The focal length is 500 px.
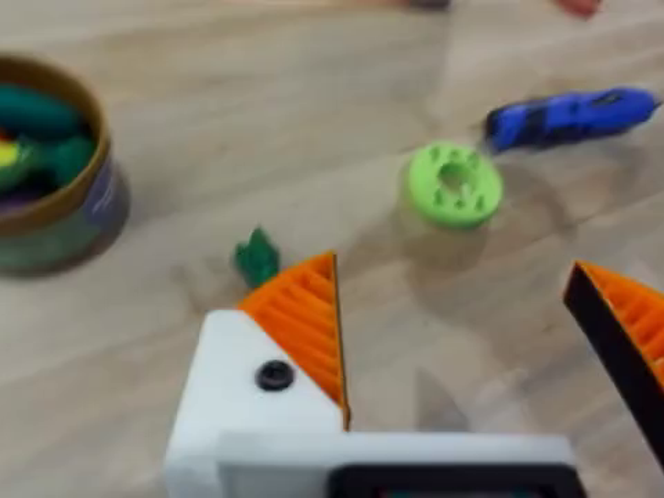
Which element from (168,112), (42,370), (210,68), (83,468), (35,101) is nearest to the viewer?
(83,468)

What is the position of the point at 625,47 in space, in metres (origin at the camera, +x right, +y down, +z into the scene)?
(0.388, -0.265, 0.661)

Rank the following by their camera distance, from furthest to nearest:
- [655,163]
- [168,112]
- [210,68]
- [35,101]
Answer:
[655,163]
[210,68]
[168,112]
[35,101]

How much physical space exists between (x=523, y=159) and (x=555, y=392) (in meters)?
0.241

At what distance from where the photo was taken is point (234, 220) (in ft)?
1.408

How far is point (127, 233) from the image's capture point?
0.407 meters

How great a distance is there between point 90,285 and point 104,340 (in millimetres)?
46

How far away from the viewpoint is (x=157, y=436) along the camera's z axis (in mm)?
337

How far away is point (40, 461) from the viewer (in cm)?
31.8

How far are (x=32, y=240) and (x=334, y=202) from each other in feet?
0.772

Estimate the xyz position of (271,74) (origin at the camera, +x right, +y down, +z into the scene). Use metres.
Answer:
(-0.062, -0.181, 0.524)

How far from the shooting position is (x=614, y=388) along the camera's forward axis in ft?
1.347

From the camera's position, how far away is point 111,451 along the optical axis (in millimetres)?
328

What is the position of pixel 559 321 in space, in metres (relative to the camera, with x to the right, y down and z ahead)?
(0.197, 0.063, 0.433)

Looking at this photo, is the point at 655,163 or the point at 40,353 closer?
the point at 40,353

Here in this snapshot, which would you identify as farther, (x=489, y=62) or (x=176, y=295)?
(x=489, y=62)

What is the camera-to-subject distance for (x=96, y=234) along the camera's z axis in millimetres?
376

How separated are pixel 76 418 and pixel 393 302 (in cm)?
24.4

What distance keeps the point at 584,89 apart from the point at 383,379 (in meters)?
0.447

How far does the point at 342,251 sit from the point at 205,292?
0.388 feet

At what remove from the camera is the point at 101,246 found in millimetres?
397

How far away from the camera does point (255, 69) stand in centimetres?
52.4
